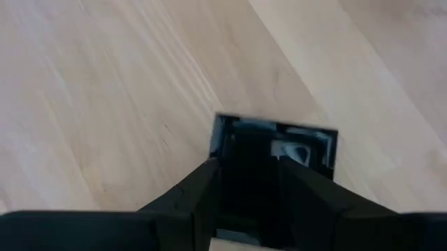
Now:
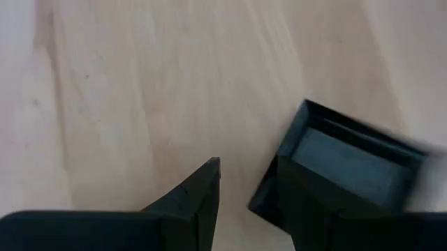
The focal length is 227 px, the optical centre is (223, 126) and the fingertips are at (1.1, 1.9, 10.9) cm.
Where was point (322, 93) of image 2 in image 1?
[237, 100]
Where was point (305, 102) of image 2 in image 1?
[217, 115]
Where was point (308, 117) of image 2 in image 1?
[223, 125]
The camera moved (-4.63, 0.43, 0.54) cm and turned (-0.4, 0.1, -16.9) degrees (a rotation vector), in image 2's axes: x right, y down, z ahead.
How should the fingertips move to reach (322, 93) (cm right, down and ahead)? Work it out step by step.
In image 1: (237, 100)
Lens distortion: small
Without the rotation = (237, 100) rotated by (0.4, -0.1, 16.9) degrees = (244, 104)
Disparity in x = 244 − 322 = -78 px
Pixels from centre = 244 − 223 = 21 px
Depth = (focal length × move right − pixels from centre × move ahead) / disparity = (227 × (-4.63) − 21 × 0.54) / (-78) = (-1051.01 − 11.34) / (-78) = -1062.35 / (-78) = 13.6 cm
Right of the camera = (x − centre x) × depth / focal length = (322 − 223) × 13.6 / 227 = 5.9 cm
Down from the camera = (y − centre y) × depth / focal length = (93 − 126) × 13.6 / 227 = -2.0 cm
From the fingertips = (right, down, depth) − fingertips = (5.9, -2.0, 13.6) − (1.1, 1.9, 10.9) = (4.8, -3.9, 2.7) cm
Between the fingers? no
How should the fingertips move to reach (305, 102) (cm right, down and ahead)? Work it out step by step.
In image 1: (217, 115)
Lens distortion: small
Without the rotation = (217, 115) rotated by (0.4, -0.1, 16.9) degrees = (220, 112)
Disparity in x = 220 − 305 = -85 px
Pixels from centre = 220 − 223 = -3 px
Depth = (focal length × move right − pixels from centre × move ahead) / disparity = (227 × (-4.63) − (-3) × 0.54) / (-85) = (-1051.01 − (-1.62)) / (-85) = -1049.39 / (-85) = 12.3 cm
Right of the camera = (x − centre x) × depth / focal length = (305 − 223) × 12.3 / 227 = 4.4 cm
Down from the camera = (y − centre y) × depth / focal length = (102 − 126) × 12.3 / 227 = -1.3 cm
From the fingertips = (right, down, depth) − fingertips = (4.4, -1.3, 12.3) − (1.1, 1.9, 10.9) = (3.3, -3.2, 1.4) cm
Between the fingers? no
